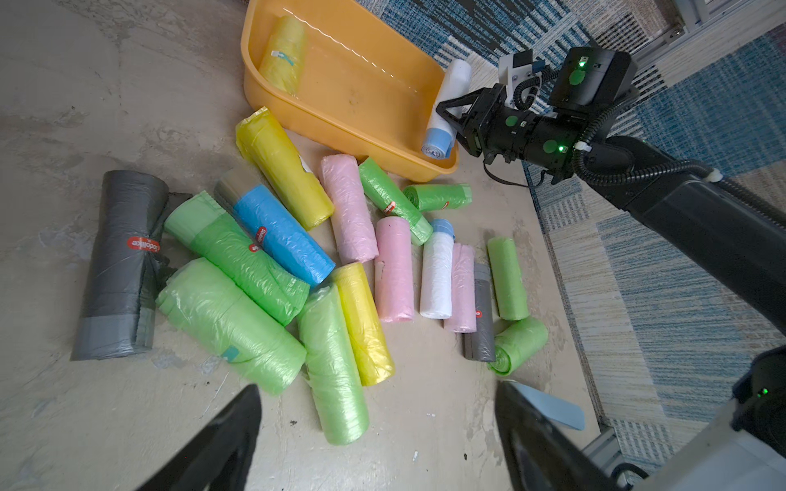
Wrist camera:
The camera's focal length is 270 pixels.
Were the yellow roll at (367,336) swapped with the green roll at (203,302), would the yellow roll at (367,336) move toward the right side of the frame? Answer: No
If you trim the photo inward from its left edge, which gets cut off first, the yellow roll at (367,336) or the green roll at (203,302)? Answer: The green roll
